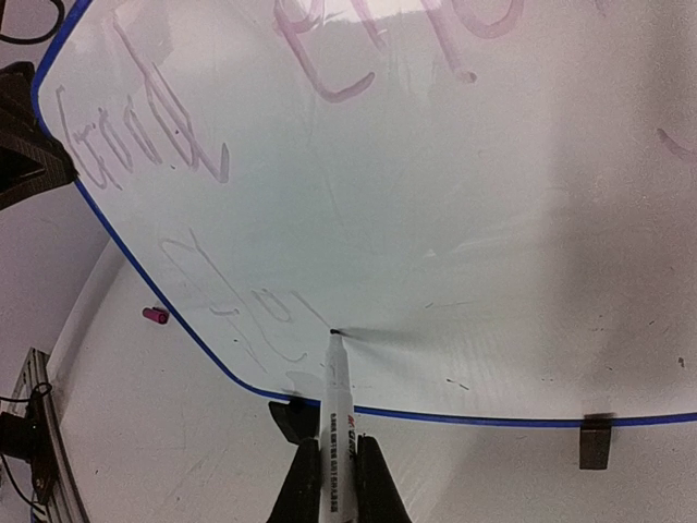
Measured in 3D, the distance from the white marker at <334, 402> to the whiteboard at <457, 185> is 2.8 inches.
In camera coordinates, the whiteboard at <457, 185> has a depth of 3.4 inches.
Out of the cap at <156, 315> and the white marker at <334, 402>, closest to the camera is the white marker.
